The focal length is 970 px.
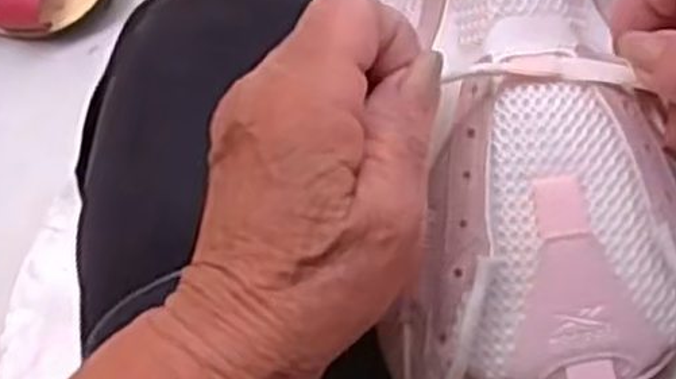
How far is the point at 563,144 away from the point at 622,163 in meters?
0.020

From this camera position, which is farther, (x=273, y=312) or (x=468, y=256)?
(x=468, y=256)

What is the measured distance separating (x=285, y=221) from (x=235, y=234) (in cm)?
1.5

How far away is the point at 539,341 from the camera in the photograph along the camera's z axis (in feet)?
0.995

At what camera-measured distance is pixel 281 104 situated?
0.258 meters

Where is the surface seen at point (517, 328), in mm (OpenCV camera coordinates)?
(57, 44, 306)

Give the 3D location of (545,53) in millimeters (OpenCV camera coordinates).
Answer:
(68, -45, 310)

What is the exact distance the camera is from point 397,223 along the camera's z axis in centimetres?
25.6

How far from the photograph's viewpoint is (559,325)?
0.301 metres

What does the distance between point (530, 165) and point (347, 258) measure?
0.271 ft

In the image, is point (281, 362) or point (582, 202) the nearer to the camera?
point (281, 362)

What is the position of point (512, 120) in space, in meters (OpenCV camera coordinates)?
(0.056, -0.022, 0.308)

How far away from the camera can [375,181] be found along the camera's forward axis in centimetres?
25.8

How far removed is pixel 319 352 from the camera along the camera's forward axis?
0.856 ft

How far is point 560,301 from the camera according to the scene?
302mm

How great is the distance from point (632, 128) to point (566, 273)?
5.2cm

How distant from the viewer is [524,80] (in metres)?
0.309

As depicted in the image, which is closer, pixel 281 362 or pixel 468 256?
pixel 281 362

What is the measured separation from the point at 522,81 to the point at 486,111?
16 millimetres

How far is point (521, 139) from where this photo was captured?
30.8 centimetres

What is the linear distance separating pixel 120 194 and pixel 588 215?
17.8cm
